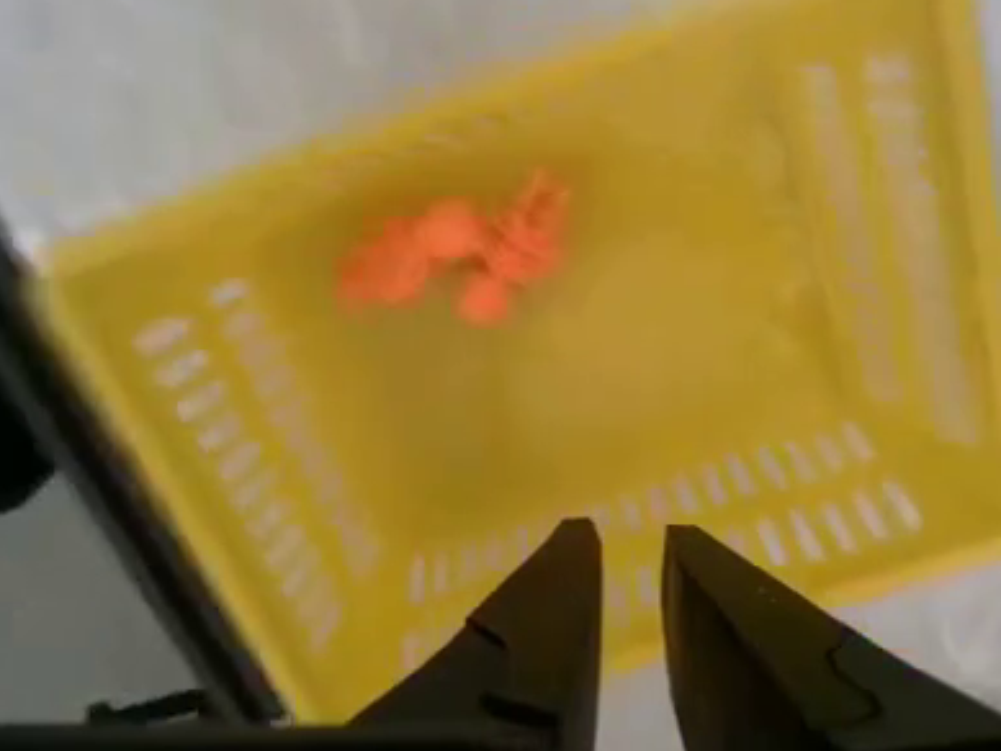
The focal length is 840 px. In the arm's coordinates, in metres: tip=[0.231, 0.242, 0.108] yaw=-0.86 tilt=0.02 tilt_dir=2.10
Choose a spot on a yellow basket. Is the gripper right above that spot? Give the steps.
Yellow basket: at (750, 381)
Where the gripper would land: (617, 369)
Gap right in the picture ~ 0.030 m
Gap up in the picture ~ -0.002 m
Picture right, in the arm's axes = (cos(yaw), sin(yaw)) = (cos(-0.86), sin(-0.86)) = (0.652, -0.758)
Picture up, in the arm's axes = (-sin(yaw), cos(yaw)) = (0.758, 0.652)
Move = gap right * picture right + gap up * picture up = 0.030 * (0.652, -0.758) + (-0.002) * (0.758, 0.652) = (0.018, -0.024) m
Goal = tip + move = (0.231, 0.242) + (0.018, -0.024) = (0.249, 0.218) m
Length of the move = sqrt(0.018**2 + (-0.024)**2) = 0.030 m
Lined up (within 0.02 m)? 0.030 >= 0.02, so no
